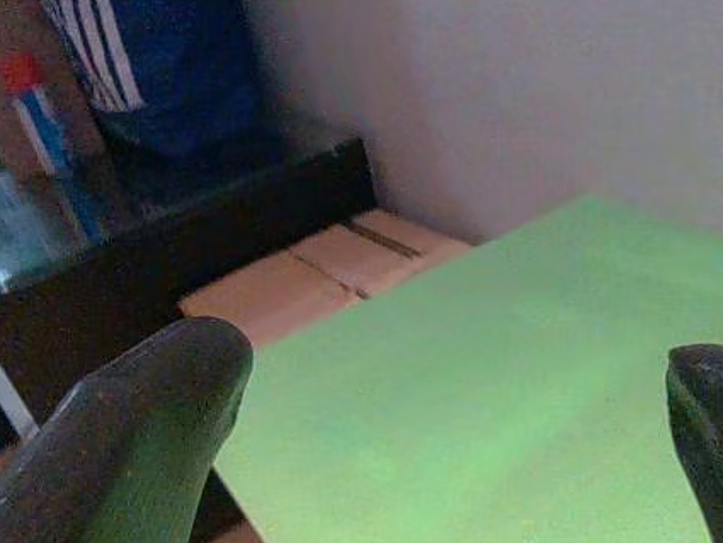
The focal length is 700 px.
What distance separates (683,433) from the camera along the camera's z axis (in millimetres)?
94

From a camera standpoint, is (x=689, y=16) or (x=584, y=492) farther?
(x=689, y=16)

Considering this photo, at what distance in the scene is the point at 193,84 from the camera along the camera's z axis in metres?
0.98

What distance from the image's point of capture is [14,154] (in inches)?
40.15

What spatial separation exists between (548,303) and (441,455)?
6.77 inches

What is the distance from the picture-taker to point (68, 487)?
0.210ft

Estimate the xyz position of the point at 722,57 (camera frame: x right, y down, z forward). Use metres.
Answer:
(0.262, -0.156, 0.496)

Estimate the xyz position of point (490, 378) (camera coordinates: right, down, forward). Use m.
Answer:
(0.085, 0.071, 0.450)

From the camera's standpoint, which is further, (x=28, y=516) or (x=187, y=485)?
(x=187, y=485)

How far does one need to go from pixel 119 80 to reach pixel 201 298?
1.126 feet

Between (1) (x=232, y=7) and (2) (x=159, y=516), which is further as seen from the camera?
(1) (x=232, y=7)

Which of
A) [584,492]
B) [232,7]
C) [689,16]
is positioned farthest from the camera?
[232,7]

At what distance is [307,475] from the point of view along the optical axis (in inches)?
15.81

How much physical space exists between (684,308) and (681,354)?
42.7 cm

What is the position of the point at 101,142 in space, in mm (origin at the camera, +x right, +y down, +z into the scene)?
(-393, -195, 1072)

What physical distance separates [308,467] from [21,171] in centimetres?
81.9

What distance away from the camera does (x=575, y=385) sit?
430 millimetres

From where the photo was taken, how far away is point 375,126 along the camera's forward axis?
905 mm

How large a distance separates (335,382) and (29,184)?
2.341 feet

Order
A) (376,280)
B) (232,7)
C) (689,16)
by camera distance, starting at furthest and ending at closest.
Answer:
(232,7) → (376,280) → (689,16)

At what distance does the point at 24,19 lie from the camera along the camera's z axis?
0.97m

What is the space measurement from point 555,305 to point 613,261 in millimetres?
79

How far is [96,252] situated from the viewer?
31.12 inches
